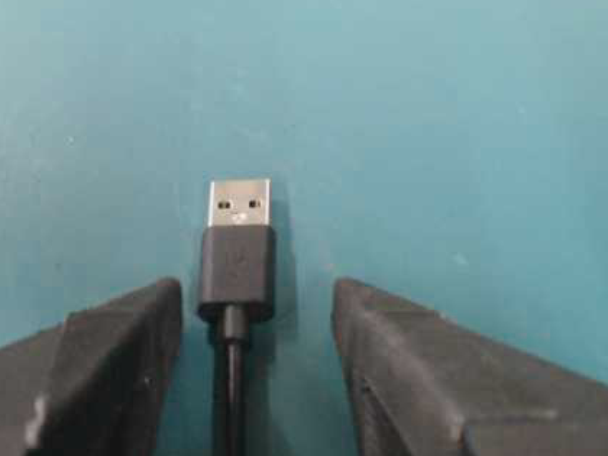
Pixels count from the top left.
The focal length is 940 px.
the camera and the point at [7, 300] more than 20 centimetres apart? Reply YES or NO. NO
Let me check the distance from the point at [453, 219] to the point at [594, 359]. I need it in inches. 1.4
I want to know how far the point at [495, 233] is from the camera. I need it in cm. 17.1
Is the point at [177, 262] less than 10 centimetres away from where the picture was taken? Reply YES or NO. NO
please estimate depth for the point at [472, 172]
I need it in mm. 179
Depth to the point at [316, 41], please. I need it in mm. 200
